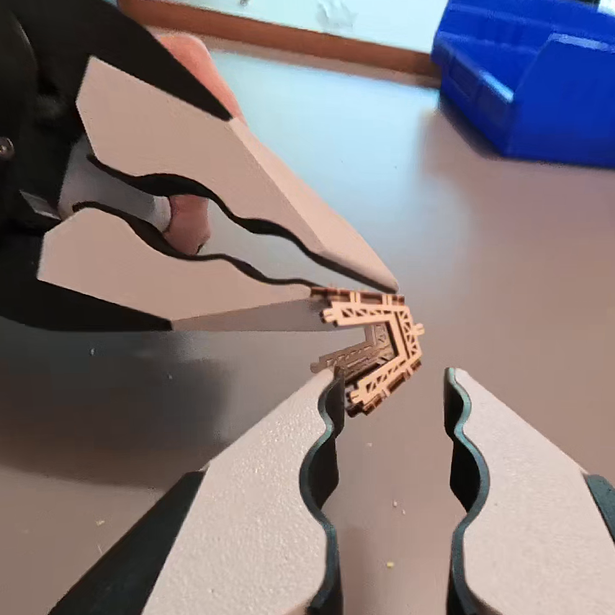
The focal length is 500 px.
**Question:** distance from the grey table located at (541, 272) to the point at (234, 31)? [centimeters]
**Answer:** 48

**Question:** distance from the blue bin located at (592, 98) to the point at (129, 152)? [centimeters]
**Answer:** 47

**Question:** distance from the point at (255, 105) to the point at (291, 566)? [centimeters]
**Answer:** 50

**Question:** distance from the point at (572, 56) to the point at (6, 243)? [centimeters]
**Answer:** 46

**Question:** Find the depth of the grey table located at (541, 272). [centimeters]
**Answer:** 35

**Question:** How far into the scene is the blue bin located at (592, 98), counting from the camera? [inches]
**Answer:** 19

